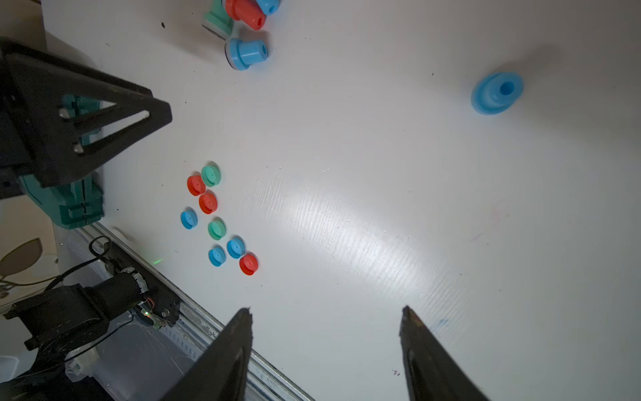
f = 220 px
TCP to the blue cap seen at 497,92, side/vertical/depth components? Reply in plain English. Answer: Roughly 10.8 cm to the right, 7.9 cm up and 9.4 cm forward.
How much approach distance remains between the fingertips and the red cap seen at 208,202? Tell me briefly. Answer: 20.7 cm along the approach axis.
Test item: indicate whether the red cap seen at 208,202 is located left or right of the gripper. Tell me briefly. Answer: Left, I think.
